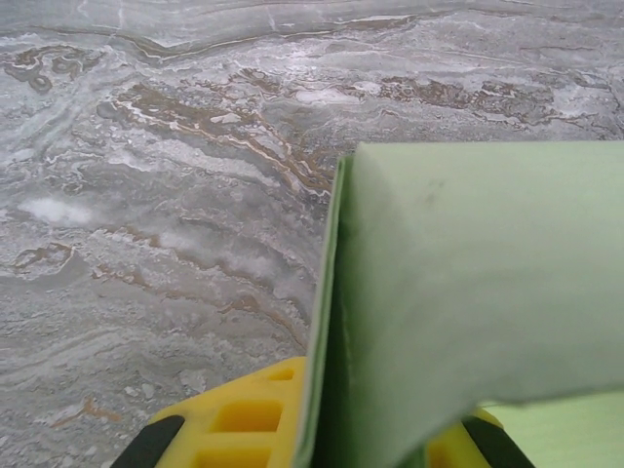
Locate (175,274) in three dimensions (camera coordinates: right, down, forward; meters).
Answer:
(-0.059, 0.017, 0.160)

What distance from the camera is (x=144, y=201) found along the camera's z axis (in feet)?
0.59

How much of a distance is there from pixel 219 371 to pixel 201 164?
0.11 m

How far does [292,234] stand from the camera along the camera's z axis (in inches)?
6.96

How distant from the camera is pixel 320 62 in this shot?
0.845 ft

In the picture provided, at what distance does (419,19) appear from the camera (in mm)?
305

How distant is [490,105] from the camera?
0.810 ft

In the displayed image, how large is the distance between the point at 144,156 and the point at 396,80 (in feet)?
0.54

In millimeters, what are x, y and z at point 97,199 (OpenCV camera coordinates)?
(-103, -17, 179)

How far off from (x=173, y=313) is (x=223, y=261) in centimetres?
3.0

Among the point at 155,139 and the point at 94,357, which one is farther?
the point at 155,139

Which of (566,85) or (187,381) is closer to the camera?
(187,381)

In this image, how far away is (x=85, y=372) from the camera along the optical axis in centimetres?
13.5

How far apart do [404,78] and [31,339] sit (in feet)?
0.81

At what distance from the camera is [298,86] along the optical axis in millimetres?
241

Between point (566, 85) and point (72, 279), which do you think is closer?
point (72, 279)

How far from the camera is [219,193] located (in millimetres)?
186
